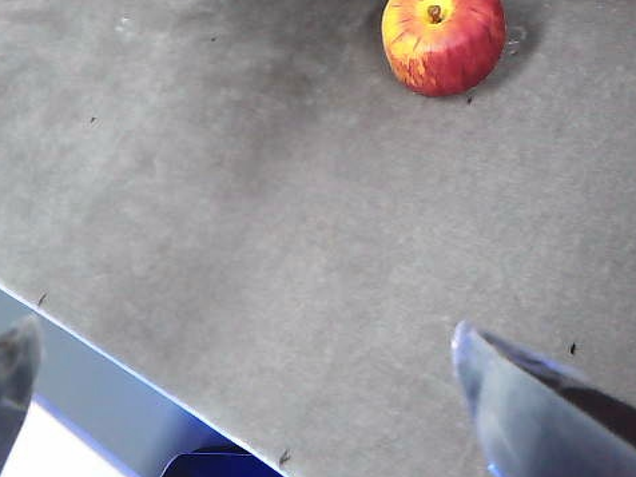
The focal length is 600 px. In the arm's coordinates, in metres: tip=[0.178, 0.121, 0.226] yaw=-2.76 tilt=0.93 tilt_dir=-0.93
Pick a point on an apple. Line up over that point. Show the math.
Apple: pixel (445, 18)
Where the gripper would land: (385, 472)
Gap right in the picture ≈ 0.068 m
Gap up in the picture ≈ 0.230 m
Picture right, in the arm's axes = (cos(yaw), sin(yaw)) = (cos(-2.76), sin(-2.76)) = (-0.928, -0.372)
Picture up, in the arm's axes = (-sin(yaw), cos(yaw)) = (0.372, -0.928)
Move = gap right × picture right + gap up × picture up = 0.068 × (-0.928, -0.372) + 0.230 × (0.372, -0.928) = (0.022, -0.239) m
New position = tip + move = (0.178, 0.121) + (0.022, -0.239) = (0.200, -0.118) m
Length of the move = √(0.022² + (-0.239)²) = 0.240 m
Lined up already (within 0.02 m)? 0.240 ≥ 0.02, so no
